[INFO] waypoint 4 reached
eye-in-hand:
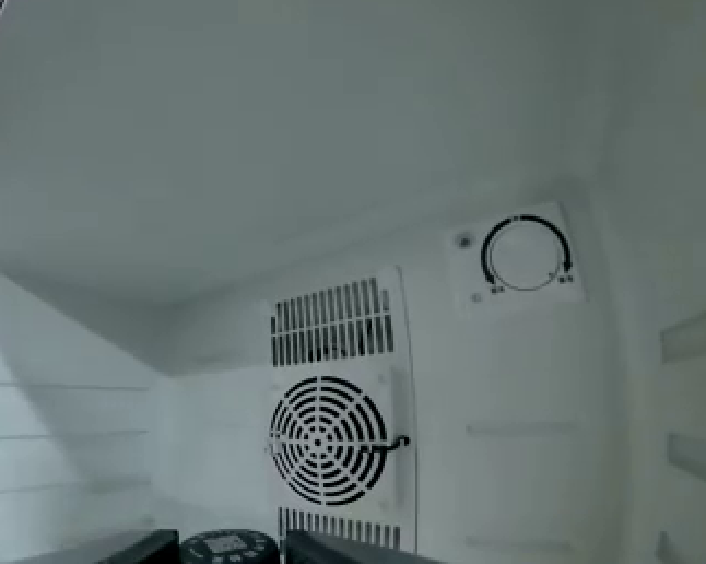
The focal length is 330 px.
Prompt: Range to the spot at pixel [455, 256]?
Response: 204 mm

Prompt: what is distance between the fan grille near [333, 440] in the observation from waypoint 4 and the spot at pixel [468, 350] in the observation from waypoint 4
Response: 95 mm

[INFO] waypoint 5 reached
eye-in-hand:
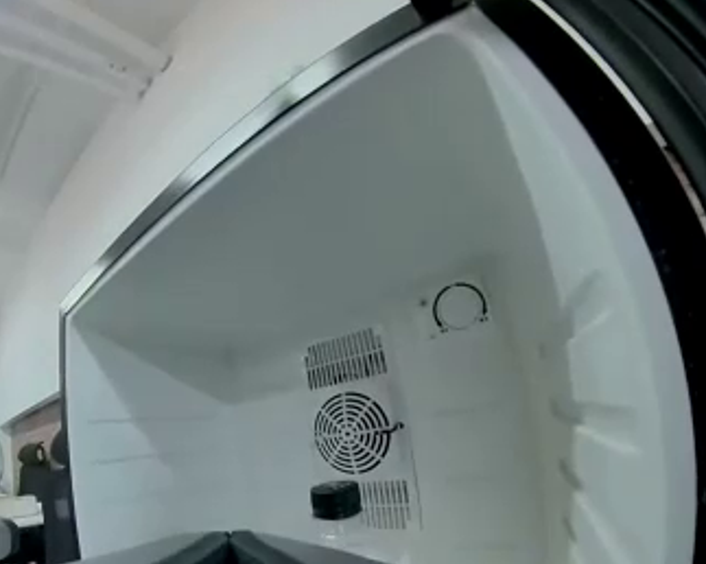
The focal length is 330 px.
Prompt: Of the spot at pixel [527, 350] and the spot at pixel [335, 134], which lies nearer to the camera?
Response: the spot at pixel [335, 134]

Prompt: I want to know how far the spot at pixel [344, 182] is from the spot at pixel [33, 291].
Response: 3033 mm

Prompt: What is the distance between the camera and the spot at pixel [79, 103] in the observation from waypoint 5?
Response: 1614 mm

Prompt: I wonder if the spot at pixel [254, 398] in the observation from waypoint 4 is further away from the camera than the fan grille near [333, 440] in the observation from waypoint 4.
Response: yes

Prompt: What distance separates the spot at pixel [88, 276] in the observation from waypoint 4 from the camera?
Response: 206 mm

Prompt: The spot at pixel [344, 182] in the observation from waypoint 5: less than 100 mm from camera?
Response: no

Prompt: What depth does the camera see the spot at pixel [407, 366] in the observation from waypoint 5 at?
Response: 320 mm

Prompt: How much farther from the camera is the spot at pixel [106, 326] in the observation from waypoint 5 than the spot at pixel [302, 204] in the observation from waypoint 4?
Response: 76 mm

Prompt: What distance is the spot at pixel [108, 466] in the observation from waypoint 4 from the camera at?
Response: 189 mm

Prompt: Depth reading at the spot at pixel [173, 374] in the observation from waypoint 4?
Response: 267 mm

